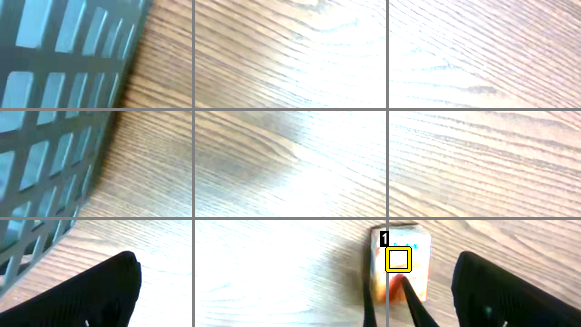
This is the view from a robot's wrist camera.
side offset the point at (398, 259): Right 10.3 cm.
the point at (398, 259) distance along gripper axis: 14.3 cm.
